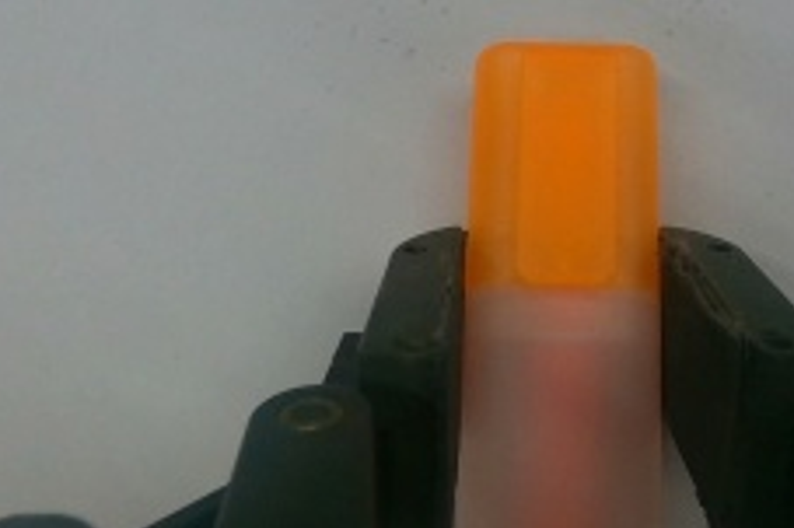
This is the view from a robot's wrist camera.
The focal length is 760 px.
Does the orange cap measure less than 5 cm from side to side? Return JSON.
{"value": true}

How far is the orange cap from me, looking through this camera? Use cm. Return JSON.
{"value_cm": 9.2}

